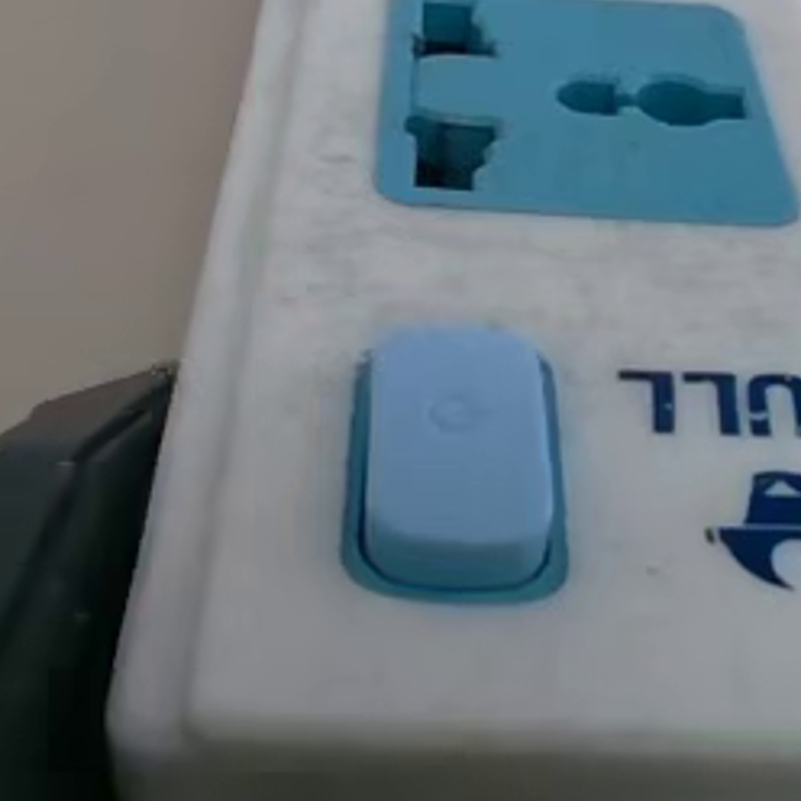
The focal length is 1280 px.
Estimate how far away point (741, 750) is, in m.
0.065
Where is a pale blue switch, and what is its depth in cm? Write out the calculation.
Position in the image: (460, 469)
Opposite edges: (350, 463), (557, 463)
Apparent size = 557 - 350 = 207 px
Actual size ≈ 1.2 cm
Distance from the camera = focal length · actual size / apparent size = 1280 · 1.2 / 207 = 7.4 cm
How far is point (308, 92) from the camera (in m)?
0.103
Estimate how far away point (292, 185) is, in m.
0.093
